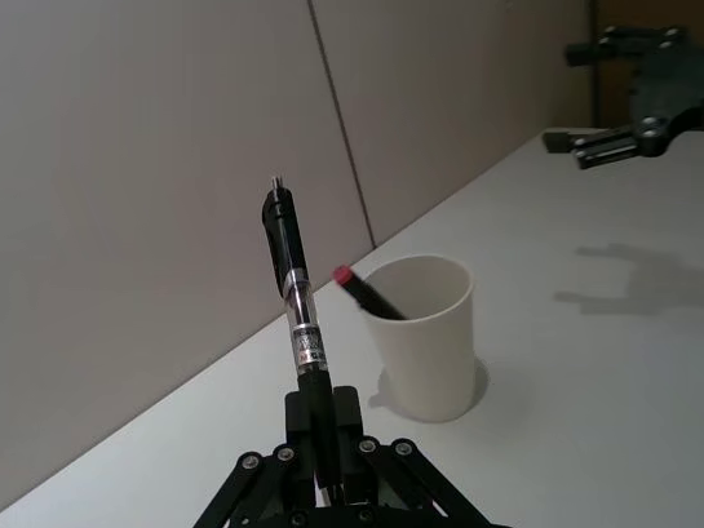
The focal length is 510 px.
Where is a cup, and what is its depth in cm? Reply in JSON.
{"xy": [425, 349], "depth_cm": 35.7}
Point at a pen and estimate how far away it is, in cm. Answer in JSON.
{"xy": [319, 408], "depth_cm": 16.5}
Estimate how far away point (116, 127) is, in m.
0.432
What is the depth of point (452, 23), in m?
0.629
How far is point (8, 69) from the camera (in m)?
0.378
